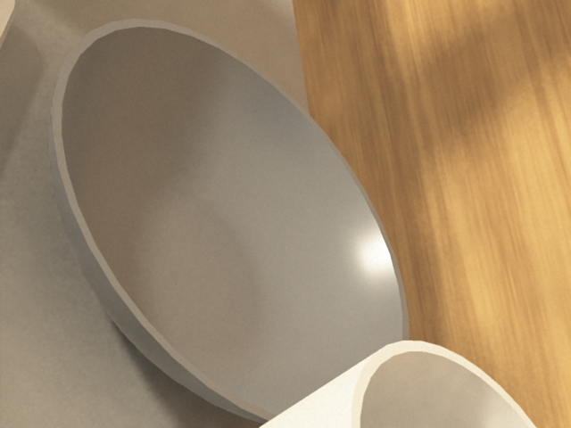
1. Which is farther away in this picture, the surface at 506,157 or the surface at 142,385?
The surface at 506,157.
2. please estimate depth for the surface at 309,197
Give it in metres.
0.542m.
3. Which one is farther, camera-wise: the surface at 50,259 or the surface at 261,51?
The surface at 261,51.
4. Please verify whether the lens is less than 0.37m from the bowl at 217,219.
No.
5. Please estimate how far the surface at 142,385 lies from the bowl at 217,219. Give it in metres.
0.080m.
